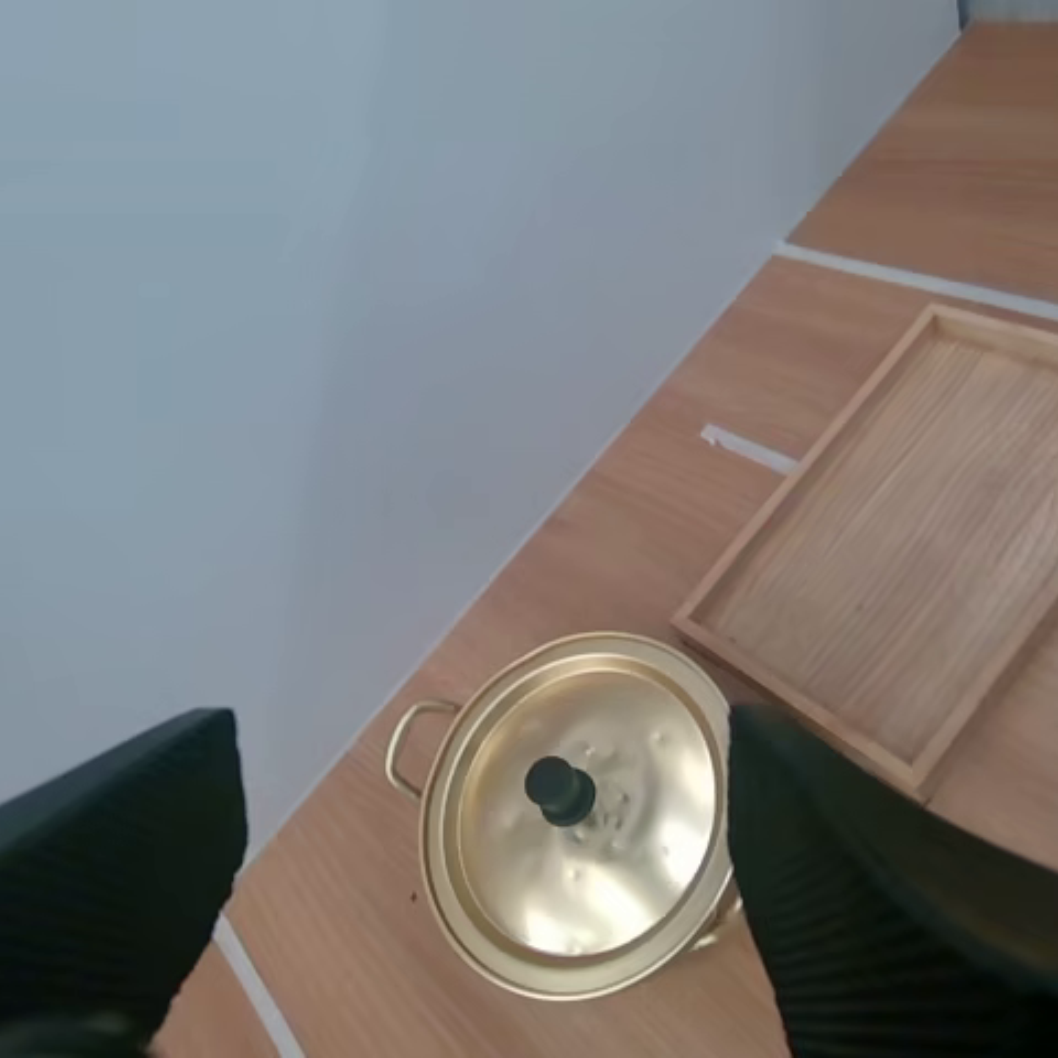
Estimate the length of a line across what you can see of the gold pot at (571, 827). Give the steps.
Actual size ≈ 16.4 cm
Edge pixels: (529, 655), (637, 979)
Apparent size = √((637 - 529)² + (979 - 655)²) = 342 px
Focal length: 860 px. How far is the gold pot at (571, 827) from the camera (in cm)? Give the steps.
Distance = focal length · actual size / apparent size = 860 · 16.4 / 342 = 41.2 cm
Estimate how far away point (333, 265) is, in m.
0.425
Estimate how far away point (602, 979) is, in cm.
35.1
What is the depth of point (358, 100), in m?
0.399
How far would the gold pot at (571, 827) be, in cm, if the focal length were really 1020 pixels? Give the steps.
Distance = focal length · actual size / apparent size = 1020 · 16.4 / 342 = 48.9 cm
